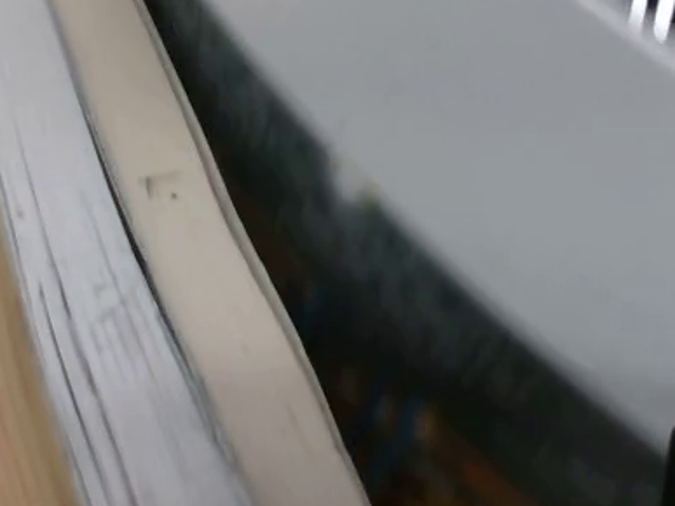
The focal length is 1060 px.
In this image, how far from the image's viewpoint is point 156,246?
0.161 m

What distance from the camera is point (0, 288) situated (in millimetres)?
158

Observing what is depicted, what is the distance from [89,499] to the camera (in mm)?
136

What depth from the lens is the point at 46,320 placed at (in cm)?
15.0

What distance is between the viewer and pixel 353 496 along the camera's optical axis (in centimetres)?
14.2

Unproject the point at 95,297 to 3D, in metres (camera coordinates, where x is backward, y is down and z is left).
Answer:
(-0.153, 0.006, 0.035)

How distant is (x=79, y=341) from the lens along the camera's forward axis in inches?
5.85

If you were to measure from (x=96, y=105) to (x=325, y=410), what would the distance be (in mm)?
67

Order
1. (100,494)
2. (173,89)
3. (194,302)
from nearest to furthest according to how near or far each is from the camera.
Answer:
(100,494)
(194,302)
(173,89)

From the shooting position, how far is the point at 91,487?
0.136 meters

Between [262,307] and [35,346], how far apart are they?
0.033m

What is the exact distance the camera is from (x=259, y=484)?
139mm

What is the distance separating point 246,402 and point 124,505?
2.2cm

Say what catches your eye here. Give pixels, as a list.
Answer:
- wide white sheet (571, 184)

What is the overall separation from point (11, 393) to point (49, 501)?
0.057 feet

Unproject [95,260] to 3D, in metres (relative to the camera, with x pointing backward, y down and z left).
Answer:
(-0.158, 0.001, 0.036)

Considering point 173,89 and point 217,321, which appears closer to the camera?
point 217,321

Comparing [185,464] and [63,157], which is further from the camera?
[63,157]
